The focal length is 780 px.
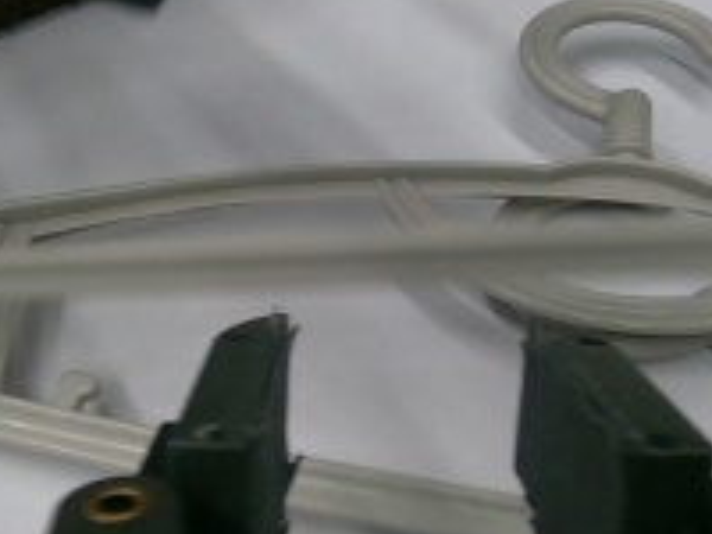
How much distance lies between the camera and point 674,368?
181 mm

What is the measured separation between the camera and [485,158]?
23.6 cm

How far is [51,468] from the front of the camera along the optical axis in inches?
6.91

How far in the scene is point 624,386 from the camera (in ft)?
0.27

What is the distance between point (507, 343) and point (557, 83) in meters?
0.09

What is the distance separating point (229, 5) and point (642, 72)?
15.5 centimetres

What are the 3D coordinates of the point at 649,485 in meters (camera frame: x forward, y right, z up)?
(0.070, 0.027, -0.020)

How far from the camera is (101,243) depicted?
0.22m

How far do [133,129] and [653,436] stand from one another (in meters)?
0.22

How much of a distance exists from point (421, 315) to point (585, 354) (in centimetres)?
10.7

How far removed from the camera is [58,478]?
17.4cm

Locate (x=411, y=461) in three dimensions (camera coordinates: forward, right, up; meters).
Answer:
(0.170, 0.012, -0.043)

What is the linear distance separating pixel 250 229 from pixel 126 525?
0.16m

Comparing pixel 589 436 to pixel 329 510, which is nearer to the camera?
pixel 589 436

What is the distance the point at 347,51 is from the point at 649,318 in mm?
151

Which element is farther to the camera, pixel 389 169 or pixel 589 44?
pixel 589 44

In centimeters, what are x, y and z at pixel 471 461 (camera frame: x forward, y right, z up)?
(16.9, 2.5, -4.3)

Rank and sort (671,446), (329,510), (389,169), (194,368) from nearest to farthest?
(671,446), (329,510), (194,368), (389,169)

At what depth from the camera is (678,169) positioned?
209mm

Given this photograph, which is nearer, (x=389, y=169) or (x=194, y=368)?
(x=194, y=368)

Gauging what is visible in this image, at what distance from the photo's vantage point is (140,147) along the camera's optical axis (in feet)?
0.82

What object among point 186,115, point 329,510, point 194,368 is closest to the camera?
point 329,510

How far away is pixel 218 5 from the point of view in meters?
0.31
